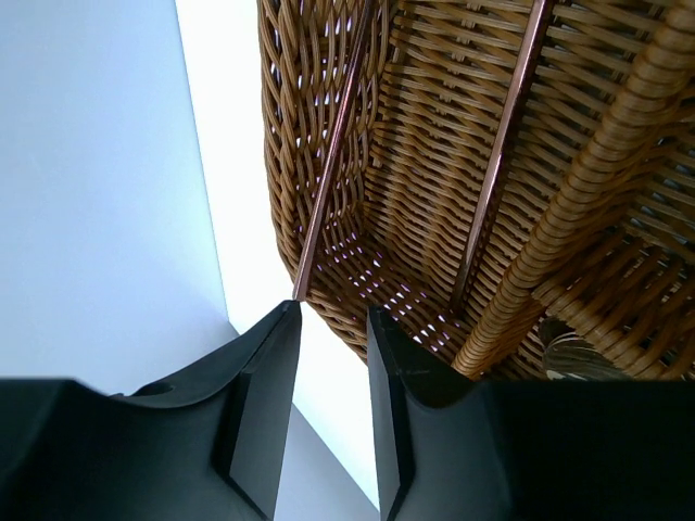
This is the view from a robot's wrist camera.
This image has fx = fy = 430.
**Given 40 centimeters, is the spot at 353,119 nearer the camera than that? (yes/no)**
yes

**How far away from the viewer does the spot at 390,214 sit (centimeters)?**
23.4 centimeters

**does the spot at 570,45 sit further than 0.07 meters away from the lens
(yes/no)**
yes

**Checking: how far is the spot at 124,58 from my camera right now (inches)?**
13.6 inches

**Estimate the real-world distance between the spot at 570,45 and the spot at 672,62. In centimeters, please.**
6.7 centimeters

